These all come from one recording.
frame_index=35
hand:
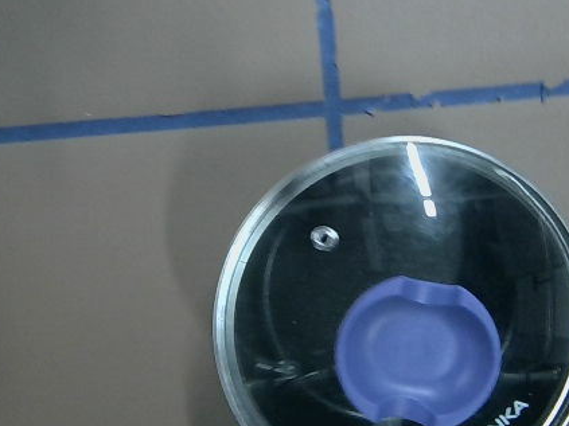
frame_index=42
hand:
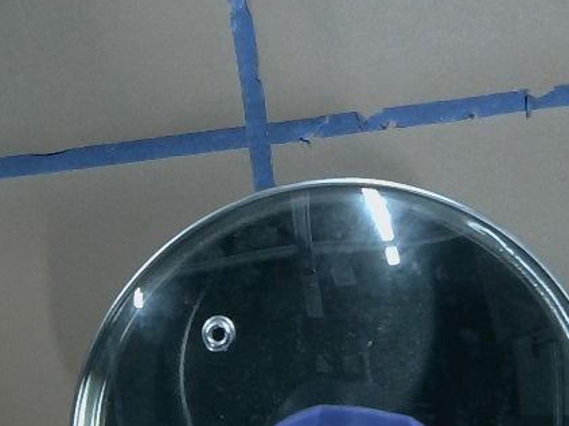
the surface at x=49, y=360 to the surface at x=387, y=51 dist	8.4 in
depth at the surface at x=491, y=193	11.2 in
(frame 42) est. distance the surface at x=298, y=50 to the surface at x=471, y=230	4.9 in
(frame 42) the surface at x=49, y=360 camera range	11.8 in
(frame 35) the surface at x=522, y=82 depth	14.4 in
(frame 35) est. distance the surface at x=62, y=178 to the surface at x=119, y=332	3.9 in
